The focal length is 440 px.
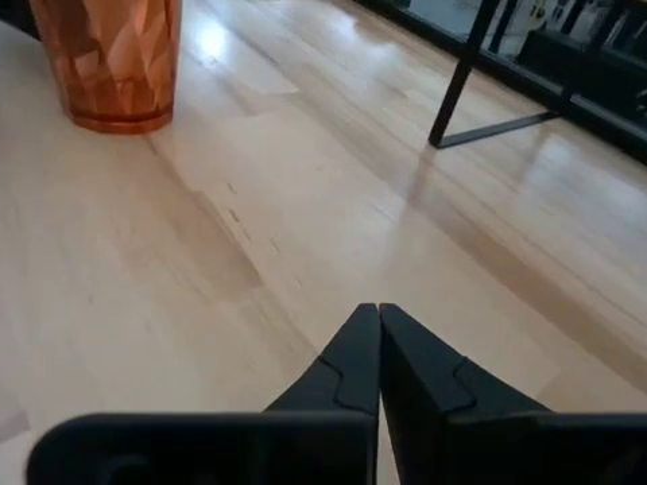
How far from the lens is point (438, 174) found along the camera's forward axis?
0.299 m

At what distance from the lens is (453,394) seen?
63mm

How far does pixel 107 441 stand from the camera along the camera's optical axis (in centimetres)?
3.7

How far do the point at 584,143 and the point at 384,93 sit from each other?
19.2cm

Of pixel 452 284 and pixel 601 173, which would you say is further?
pixel 601 173

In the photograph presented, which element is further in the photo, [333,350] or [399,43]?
[399,43]

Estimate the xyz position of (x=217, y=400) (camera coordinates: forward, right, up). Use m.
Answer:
(0.150, -0.036, -0.054)

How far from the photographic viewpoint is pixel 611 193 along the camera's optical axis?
33.2cm

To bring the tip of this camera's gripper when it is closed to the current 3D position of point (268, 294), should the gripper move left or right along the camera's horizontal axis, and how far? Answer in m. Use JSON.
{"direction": "left", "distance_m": 0.038}

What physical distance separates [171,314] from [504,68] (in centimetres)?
45.2

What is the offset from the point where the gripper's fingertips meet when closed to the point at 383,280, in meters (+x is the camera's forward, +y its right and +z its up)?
(0.102, 0.014, 0.001)

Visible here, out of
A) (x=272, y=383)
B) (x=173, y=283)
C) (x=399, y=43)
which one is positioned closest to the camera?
(x=272, y=383)

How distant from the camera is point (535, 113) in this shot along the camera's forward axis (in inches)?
16.80

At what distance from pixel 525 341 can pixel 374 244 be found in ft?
0.283

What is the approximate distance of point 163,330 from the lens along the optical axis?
0.549 feet

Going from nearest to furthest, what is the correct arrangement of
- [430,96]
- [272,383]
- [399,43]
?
1. [272,383]
2. [430,96]
3. [399,43]

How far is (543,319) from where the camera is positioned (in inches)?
8.30

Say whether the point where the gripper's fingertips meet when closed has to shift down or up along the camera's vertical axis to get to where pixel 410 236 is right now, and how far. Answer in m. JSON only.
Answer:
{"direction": "up", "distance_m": 0.023}

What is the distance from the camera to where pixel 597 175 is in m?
0.350

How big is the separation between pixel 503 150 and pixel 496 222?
0.112 metres

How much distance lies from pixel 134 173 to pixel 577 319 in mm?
242

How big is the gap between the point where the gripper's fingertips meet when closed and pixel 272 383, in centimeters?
6.8

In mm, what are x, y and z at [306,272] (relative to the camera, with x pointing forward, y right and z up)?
(204, -8, -14)

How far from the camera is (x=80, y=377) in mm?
147

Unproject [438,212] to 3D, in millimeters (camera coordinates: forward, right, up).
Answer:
(265, 70, 18)

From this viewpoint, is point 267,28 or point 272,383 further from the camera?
point 267,28

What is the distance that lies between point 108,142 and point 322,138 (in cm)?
13.3
